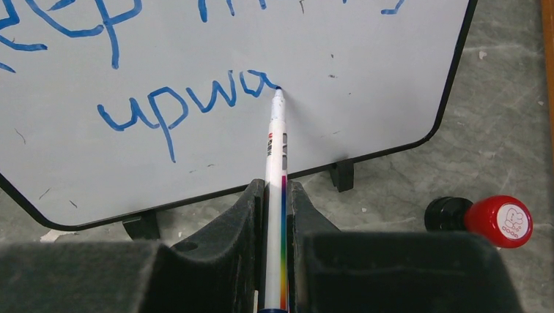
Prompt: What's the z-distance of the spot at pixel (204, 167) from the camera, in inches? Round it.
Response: approximately 9 inches

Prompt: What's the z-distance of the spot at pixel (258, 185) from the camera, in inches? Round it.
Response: approximately 5 inches

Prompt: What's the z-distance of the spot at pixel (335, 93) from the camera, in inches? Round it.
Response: approximately 8 inches

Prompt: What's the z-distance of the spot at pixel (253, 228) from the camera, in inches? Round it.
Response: approximately 4 inches

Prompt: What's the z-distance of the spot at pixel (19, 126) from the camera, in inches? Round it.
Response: approximately 7 inches

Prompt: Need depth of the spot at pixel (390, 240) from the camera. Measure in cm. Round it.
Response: approximately 3 centimeters

